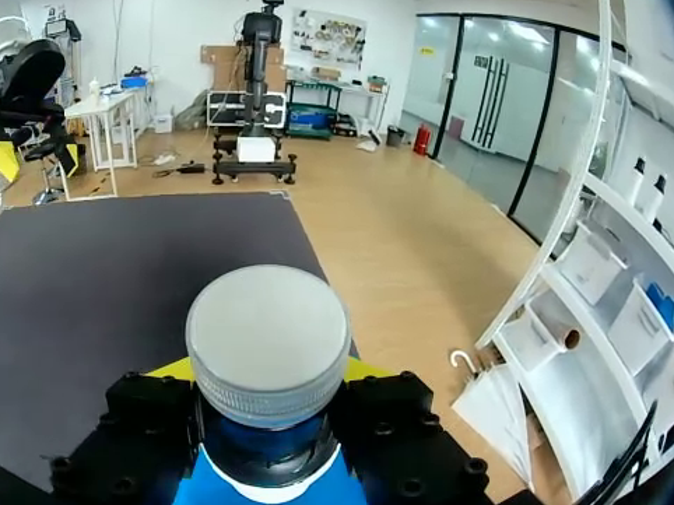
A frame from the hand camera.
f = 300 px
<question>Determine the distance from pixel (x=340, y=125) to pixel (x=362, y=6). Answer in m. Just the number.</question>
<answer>2.00</answer>
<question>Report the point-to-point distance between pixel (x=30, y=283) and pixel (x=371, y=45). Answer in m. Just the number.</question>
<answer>4.82</answer>
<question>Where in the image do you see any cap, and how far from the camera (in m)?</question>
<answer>(x=269, y=340), 0.06 m</answer>
